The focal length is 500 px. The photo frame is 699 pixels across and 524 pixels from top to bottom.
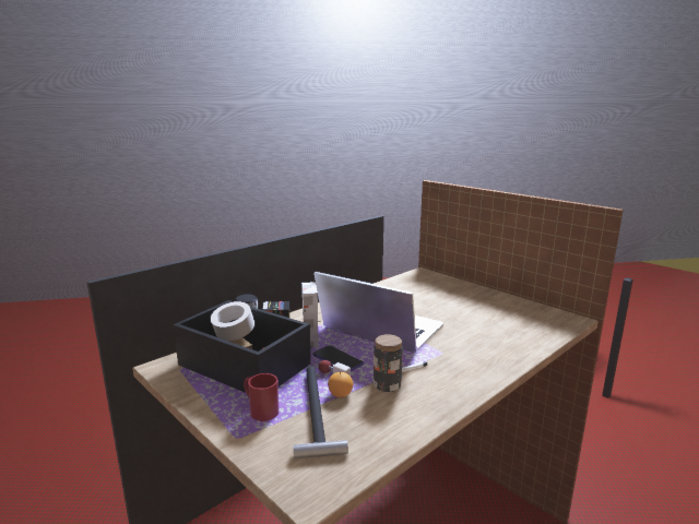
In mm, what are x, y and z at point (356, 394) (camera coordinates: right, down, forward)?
(17, 325, 1229)

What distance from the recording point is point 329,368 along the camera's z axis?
1305 mm

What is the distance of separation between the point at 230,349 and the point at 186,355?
0.183m

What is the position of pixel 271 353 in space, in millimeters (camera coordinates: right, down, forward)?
(-189, 220, 1212)

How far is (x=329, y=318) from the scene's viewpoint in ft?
5.075

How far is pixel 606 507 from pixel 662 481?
32.9 cm

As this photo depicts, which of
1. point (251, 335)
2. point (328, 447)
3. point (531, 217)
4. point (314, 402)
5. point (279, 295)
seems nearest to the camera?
point (328, 447)

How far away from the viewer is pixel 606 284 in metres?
1.592

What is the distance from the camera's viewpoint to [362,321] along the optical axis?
58.14 inches

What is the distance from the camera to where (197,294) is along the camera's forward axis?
1.700 metres

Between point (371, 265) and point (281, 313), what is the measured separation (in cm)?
91.6

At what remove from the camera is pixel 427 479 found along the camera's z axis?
2112 millimetres

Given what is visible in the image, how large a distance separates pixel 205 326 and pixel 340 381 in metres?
0.451

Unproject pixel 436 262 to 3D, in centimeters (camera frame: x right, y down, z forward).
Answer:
(36.0, 0.2, 207.8)

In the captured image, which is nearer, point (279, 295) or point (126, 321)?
point (126, 321)

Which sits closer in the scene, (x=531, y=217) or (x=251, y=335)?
(x=251, y=335)

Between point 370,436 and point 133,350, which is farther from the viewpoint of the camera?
point 133,350

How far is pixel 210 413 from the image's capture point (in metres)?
1.156

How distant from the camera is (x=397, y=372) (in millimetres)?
1223

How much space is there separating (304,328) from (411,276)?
81.7cm

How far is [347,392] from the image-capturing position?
119.8cm

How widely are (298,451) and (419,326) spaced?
67.0cm

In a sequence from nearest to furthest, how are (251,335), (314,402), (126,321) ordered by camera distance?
(314,402) → (251,335) → (126,321)
